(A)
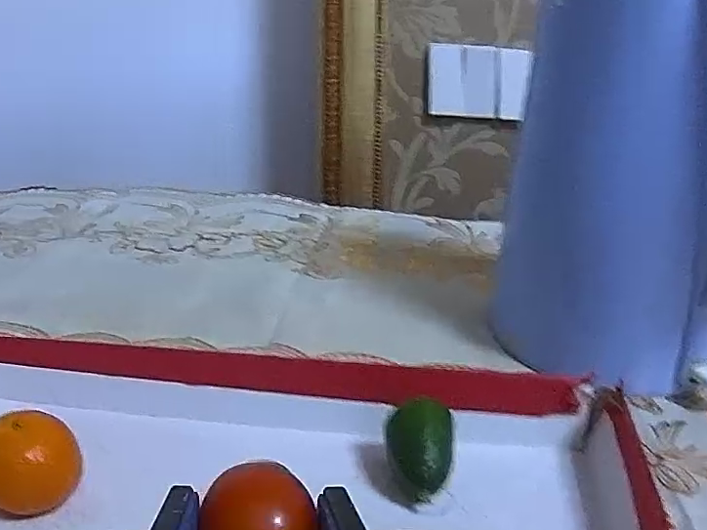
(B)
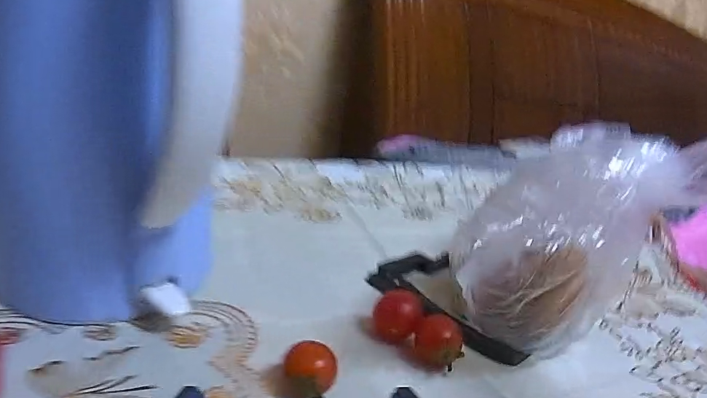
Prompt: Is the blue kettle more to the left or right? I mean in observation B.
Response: Left.

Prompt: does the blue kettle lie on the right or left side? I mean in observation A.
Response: Right.

